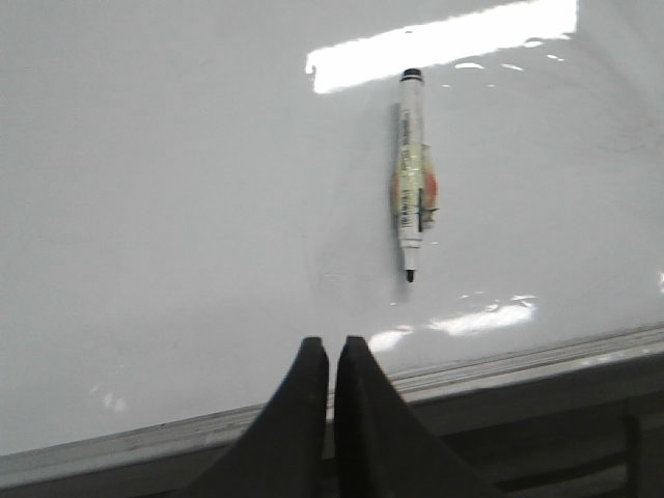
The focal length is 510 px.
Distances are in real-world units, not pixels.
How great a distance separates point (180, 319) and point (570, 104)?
0.30 m

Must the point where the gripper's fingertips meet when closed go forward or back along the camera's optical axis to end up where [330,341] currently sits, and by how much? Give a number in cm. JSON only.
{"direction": "forward", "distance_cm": 20.7}

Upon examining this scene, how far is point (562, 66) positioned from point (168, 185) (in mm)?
282

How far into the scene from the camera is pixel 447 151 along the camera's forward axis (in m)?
0.35

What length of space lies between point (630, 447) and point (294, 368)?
428 mm

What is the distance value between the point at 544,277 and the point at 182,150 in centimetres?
25.3

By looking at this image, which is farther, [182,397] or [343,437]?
[182,397]

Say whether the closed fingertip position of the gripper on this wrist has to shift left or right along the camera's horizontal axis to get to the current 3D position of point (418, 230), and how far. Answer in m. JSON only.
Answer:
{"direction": "right", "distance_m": 0.053}

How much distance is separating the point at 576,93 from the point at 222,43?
24.8 centimetres

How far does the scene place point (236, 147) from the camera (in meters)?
0.35

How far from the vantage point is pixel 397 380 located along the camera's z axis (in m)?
0.32

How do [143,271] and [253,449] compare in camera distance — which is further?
[143,271]

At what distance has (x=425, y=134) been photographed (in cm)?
35.0

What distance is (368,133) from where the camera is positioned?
1.148ft

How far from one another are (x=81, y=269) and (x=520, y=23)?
0.34 meters

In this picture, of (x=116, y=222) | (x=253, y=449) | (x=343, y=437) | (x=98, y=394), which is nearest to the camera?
(x=253, y=449)

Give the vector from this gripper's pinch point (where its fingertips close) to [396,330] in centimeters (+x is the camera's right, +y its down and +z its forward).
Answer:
(4.1, 3.2, 20.8)

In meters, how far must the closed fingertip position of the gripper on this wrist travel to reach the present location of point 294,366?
0.02

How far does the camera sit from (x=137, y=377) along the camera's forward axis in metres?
0.32

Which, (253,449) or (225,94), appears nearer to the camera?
(253,449)

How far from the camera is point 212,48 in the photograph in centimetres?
36.1

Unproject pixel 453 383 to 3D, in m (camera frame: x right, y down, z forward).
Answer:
(0.075, 0.096, 0.317)

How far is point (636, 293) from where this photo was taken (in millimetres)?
329

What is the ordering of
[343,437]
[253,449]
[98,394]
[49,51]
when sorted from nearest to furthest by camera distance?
[253,449] → [343,437] → [98,394] → [49,51]

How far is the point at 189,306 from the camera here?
32.7 centimetres

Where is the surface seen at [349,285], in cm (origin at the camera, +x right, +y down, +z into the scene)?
(1.1, 3.7, 33.0)

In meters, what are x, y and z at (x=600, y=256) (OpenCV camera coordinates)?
(0.173, 0.018, 0.333)
